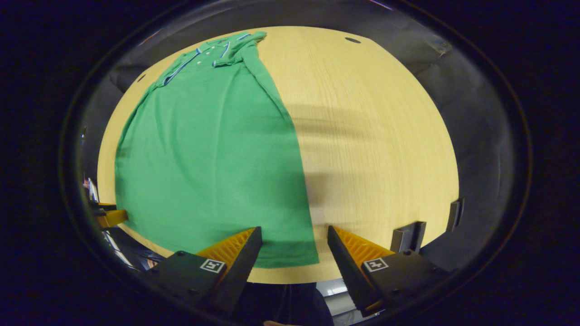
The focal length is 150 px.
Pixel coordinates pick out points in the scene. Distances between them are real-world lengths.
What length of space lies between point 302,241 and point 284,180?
0.075m

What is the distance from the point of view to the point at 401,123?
0.546 ft

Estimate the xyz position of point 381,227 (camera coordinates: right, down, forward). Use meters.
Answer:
(0.105, 0.081, 0.133)

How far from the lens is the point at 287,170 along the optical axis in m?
0.144

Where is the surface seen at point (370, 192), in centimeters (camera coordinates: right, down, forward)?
(8.6, 3.2, 14.1)

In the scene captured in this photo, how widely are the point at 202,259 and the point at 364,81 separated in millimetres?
324

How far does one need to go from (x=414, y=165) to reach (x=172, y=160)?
32.3 cm

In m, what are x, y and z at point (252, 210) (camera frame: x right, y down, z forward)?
(-0.040, 0.049, 0.135)

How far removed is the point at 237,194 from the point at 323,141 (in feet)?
0.362

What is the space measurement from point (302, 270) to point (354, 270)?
8.9cm

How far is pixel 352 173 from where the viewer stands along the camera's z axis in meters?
0.145

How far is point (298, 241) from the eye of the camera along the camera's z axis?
0.132 m

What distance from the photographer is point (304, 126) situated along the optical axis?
0.155 metres

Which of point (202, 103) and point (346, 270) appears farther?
point (202, 103)

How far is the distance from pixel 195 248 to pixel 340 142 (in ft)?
0.750

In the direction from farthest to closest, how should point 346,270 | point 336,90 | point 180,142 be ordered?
point 336,90, point 180,142, point 346,270

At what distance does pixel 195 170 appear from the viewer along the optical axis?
0.139 metres

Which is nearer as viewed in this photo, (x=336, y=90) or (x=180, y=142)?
(x=180, y=142)

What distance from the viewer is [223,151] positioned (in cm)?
14.4

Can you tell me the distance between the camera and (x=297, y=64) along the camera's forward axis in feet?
0.612

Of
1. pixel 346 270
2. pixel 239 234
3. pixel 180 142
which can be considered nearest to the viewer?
pixel 346 270

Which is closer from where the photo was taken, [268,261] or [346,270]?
[346,270]

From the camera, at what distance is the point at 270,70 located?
0.591ft
